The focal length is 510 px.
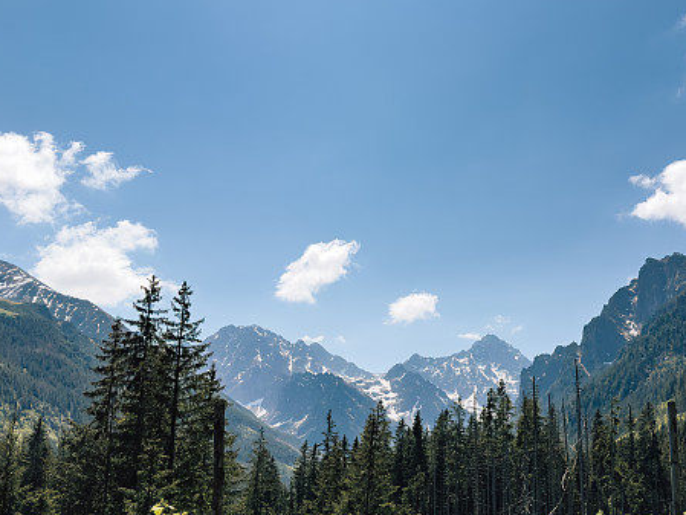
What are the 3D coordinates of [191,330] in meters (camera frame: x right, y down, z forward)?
(-7.71, 4.01, 29.61)

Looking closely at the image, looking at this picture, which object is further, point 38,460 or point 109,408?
point 38,460

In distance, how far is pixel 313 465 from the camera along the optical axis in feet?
245

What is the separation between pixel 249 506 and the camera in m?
61.3

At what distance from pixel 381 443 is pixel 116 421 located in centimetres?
2141

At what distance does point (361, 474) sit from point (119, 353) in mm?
20125

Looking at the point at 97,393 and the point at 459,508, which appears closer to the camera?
the point at 97,393

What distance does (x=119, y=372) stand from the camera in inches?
1209

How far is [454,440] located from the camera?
68.8m

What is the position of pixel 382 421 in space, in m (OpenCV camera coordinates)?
(3.96, 14.90, 46.25)

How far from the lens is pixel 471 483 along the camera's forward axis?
227 ft

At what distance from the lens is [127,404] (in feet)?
95.0

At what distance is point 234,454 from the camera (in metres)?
32.6

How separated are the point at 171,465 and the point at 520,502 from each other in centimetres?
4291

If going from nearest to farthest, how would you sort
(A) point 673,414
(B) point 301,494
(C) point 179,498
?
1. (A) point 673,414
2. (C) point 179,498
3. (B) point 301,494

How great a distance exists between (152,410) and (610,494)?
226ft

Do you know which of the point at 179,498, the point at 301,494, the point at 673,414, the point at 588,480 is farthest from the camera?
the point at 301,494

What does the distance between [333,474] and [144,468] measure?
28138mm

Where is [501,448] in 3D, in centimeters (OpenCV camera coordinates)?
(2082, 2488, 6304)

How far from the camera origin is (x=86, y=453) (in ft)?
111

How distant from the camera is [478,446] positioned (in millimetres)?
64727

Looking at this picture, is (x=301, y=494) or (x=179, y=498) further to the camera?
(x=301, y=494)

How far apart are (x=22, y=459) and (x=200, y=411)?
21503mm
